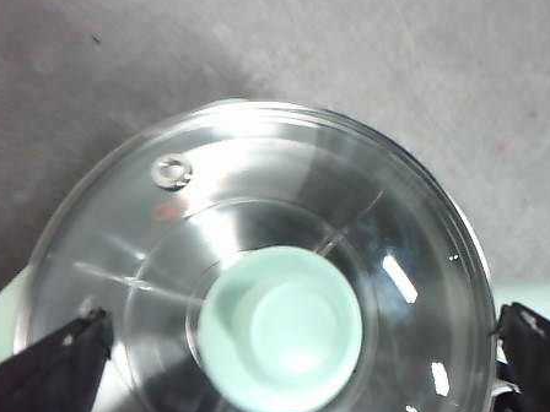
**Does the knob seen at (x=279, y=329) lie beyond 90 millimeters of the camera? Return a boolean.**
true

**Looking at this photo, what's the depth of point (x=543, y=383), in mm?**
101 millimeters from the camera.

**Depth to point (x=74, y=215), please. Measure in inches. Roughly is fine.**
Point (x=74, y=215) sits about 7 inches away.

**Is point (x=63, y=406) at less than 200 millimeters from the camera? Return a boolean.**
true

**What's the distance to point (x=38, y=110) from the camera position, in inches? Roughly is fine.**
Approximately 13 inches.

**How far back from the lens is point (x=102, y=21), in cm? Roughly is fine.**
It's about 35 centimeters away.

